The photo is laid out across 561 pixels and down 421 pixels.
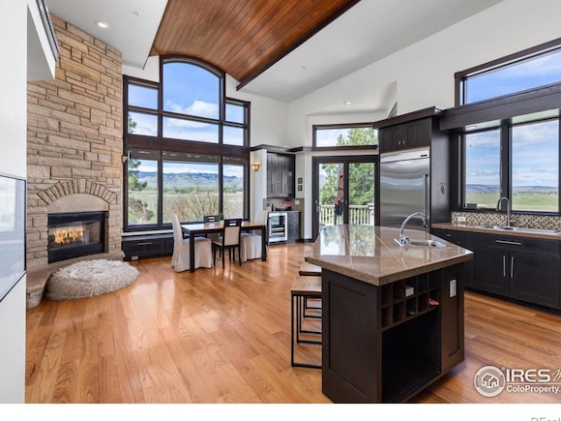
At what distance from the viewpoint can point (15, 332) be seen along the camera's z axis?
55.6 inches

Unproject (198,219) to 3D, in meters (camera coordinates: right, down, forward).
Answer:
(-2.06, 0.22, 6.88)

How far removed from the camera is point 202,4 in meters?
4.54

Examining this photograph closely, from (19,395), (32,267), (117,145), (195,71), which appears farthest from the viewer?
(195,71)

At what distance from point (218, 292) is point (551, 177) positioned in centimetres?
454

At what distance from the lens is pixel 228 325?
9.10 feet

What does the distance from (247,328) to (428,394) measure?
1.60 m

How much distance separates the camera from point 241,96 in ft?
24.5

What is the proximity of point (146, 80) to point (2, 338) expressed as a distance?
6122mm

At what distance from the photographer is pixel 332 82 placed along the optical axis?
6.68 m

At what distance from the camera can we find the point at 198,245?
4.80 meters

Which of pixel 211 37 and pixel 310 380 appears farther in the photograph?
pixel 211 37

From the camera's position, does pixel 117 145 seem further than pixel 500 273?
Yes

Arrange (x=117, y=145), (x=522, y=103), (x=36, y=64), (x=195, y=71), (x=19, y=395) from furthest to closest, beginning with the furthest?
(x=195, y=71), (x=117, y=145), (x=522, y=103), (x=36, y=64), (x=19, y=395)

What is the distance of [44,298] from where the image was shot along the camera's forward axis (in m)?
3.51

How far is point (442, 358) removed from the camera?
1.89 metres

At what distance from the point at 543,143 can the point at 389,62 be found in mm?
3010

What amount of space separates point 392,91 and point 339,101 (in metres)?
1.25

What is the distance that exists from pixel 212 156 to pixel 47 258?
3940 millimetres

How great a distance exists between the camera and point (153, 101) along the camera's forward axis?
616 centimetres

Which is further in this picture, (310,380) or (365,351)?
(310,380)

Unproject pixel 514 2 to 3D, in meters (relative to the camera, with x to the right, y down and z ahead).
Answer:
(3.11, -2.77, 3.57)

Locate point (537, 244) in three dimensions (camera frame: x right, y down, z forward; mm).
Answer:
(2878, 378, 3024)
